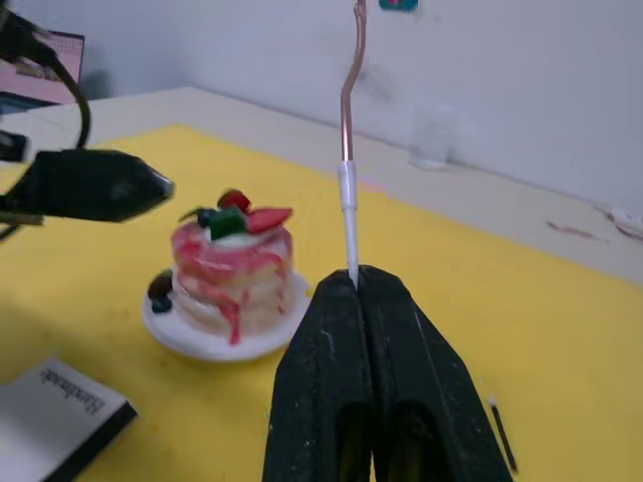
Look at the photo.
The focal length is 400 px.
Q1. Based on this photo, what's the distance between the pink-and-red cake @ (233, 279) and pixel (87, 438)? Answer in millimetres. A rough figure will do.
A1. Roughly 108 millimeters in a straight line.

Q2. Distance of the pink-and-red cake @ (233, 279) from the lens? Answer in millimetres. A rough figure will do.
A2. About 241 millimeters from the camera.

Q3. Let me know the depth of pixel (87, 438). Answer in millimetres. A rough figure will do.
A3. Roughly 197 millimeters.

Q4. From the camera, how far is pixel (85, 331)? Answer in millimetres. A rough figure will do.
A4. About 263 millimeters.

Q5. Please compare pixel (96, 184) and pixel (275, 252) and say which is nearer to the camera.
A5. That's pixel (96, 184).

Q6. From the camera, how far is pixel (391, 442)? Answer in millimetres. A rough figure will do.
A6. Roughly 60 millimeters from the viewpoint.

